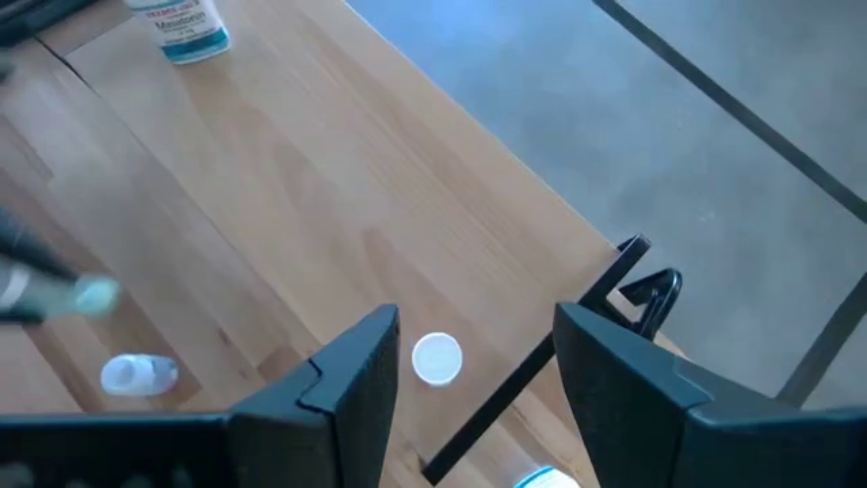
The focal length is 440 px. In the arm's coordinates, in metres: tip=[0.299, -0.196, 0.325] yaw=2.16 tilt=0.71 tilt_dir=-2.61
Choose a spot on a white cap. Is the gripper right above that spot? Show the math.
White cap: pixel (438, 357)
Going straight down, the gripper lands at: (450, 361)
Error right in the image ≈ -0.007 m
Error up in the image ≈ 0.002 m
Image right, in the arm's axes = (cos(yaw), sin(yaw)) = (cos(2.16), sin(2.16)) = (-0.556, 0.831)
Image up, in the arm's axes = (-sin(yaw), cos(yaw)) = (-0.831, -0.556)
Move = error right × image right + error up × image up = -0.007 × (-0.556, 0.831) + 0.002 × (-0.831, -0.556) = (0.002, -0.007) m
New position = tip + move = (0.299, -0.196) + (0.002, -0.007) = (0.301, -0.203) m
Distance to move = √(0.002² + (-0.007)²) = 0.007 m
Lined up (within 0.02 m)? 0.007 < 0.02, so yes
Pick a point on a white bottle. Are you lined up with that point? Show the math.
White bottle: pixel (140, 374)
Going straight down, the gripper lands at: (450, 361)
Error right in the image ≈ -0.243 m
Error up in the image ≈ -0.002 m
Image right, in the arm's axes = (cos(yaw), sin(yaw)) = (cos(2.16), sin(2.16)) = (-0.556, 0.831)
Image up, in the arm's axes = (-sin(yaw), cos(yaw)) = (-0.831, -0.556)
Move = error right × image right + error up × image up = -0.243 × (-0.556, 0.831) + (-0.002) × (-0.831, -0.556) = (0.137, -0.201) m
New position = tip + move = (0.299, -0.196) + (0.137, -0.201) = (0.436, -0.397) m
Distance to move = √(0.137² + (-0.201)²) = 0.243 m
Lined up (within 0.02 m)? 0.243 ≥ 0.02, so no
